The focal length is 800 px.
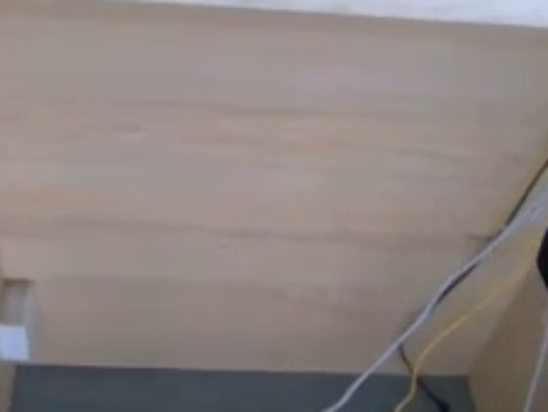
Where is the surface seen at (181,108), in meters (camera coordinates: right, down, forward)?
(-0.106, -0.110, 0.933)

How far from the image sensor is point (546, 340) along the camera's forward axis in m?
1.134

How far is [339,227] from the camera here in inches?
42.92

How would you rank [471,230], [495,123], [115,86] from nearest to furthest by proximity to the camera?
[115,86] → [495,123] → [471,230]

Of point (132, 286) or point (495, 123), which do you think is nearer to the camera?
point (495, 123)

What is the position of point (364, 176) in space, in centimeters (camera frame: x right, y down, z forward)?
(10.9, -3.4, 103.3)

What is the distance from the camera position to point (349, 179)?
1.033m

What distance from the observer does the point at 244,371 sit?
128.8 cm

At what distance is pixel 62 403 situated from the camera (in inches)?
47.05

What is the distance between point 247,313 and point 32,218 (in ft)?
1.148

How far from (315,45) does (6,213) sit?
43.5cm

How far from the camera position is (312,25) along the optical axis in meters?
0.883

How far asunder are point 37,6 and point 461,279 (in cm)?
69.0

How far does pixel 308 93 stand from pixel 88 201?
30.2 cm

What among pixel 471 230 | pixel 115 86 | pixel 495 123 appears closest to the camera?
pixel 115 86

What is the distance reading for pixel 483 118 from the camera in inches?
39.06

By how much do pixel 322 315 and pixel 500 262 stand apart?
0.258 meters

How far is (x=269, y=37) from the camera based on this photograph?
885 millimetres

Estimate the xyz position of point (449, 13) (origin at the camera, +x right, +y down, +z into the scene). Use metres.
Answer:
(0.058, -0.064, 0.286)

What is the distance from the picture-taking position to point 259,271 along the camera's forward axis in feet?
3.710

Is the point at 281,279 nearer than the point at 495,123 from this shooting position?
No

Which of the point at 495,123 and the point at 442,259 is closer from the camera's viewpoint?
the point at 495,123

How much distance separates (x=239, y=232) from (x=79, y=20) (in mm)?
363
